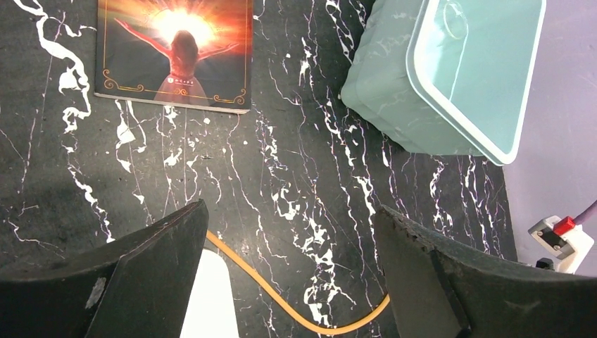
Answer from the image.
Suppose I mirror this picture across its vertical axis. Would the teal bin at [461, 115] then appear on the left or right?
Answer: left
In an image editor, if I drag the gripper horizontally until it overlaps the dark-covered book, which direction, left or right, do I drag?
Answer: left
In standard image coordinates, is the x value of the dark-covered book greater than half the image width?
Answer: no
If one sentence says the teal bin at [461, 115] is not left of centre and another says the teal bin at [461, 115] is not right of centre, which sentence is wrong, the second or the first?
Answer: the second
